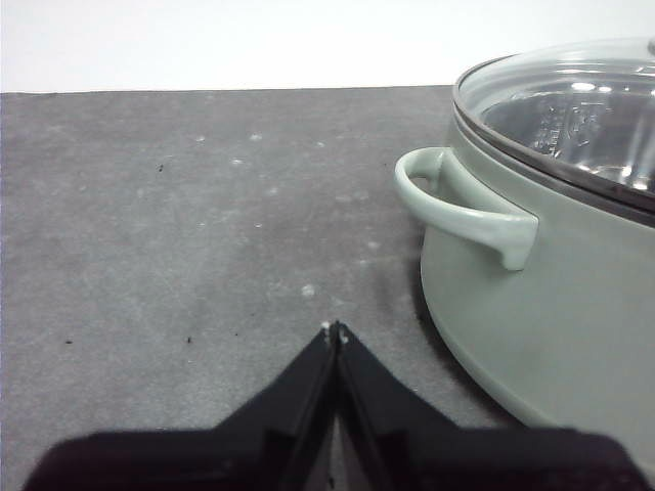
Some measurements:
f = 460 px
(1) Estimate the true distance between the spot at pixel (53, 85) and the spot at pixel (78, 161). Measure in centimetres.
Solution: The distance is about 29.4 cm.
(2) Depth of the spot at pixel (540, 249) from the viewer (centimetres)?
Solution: I'd estimate 17.7 cm.
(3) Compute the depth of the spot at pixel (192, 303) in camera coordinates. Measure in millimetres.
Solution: Depth: 314 mm.
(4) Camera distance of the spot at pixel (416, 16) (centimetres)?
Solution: I'd say 70.2 cm.
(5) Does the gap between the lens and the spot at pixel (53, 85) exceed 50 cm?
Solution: yes
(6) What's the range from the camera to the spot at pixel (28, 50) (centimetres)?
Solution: The depth is 67.5 cm.
